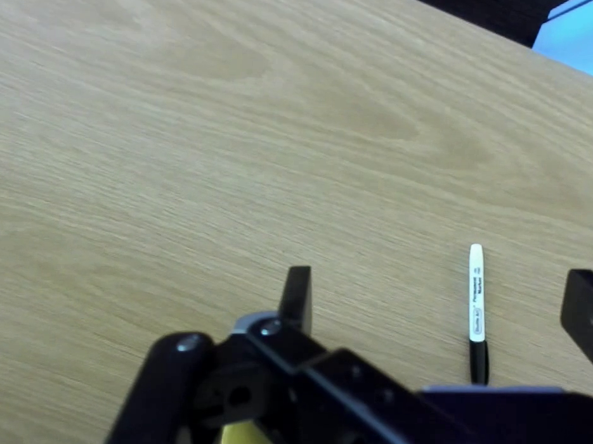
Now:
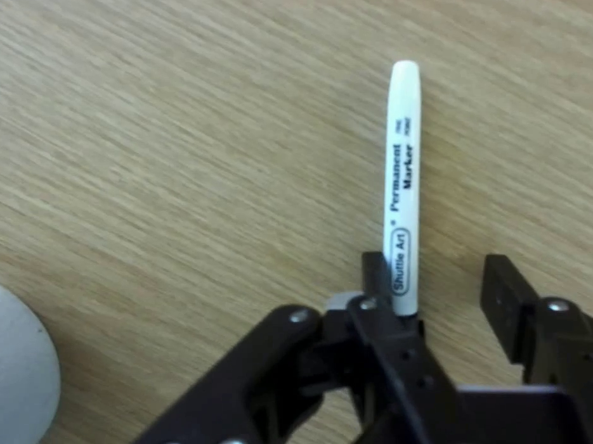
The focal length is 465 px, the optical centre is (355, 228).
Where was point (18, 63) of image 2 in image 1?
[325, 260]
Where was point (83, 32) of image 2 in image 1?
[350, 247]
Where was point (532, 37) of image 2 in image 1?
[526, 230]
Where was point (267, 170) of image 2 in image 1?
[424, 289]
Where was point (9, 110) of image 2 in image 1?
[321, 277]
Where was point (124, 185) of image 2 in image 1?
[367, 300]
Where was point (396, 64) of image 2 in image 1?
[472, 245]
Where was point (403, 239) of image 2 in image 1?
[478, 312]
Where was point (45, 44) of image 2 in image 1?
[336, 252]
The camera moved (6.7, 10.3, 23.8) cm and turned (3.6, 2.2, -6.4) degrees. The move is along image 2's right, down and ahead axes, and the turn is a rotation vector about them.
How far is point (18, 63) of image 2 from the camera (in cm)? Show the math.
Same point in image 1: (325, 260)
Lens distortion: small
Corrected for the turn = (325, 260) rotated by (-3.6, -2.2, 6.4) degrees = (302, 285)
Parallax in x = 302 - 18 = 284 px
Pixels from centre = 302 - 355 = -53 px
Depth = (focal length * move right - pixels from centre * move ahead) / parallax = (465 * 6.7 - (-53) * 23.8) / 284 = (3115.5 - (-1261.4)) / 284 = 4376.9 / 284 = 15.4 cm
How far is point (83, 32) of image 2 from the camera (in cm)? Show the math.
Same point in image 1: (350, 247)
Lens distortion: small
Corrected for the turn = (350, 247) rotated by (-3.6, -2.2, 6.4) degrees = (328, 275)
Parallax in x = 328 - 83 = 245 px
Pixels from centre = 328 - 355 = -27 px
Depth = (focal length * move right - pixels from centre * move ahead) / parallax = (465 * 6.7 - (-27) * 23.8) / 245 = (3115.5 - (-642.6)) / 245 = 3758.1 / 245 = 15.3 cm
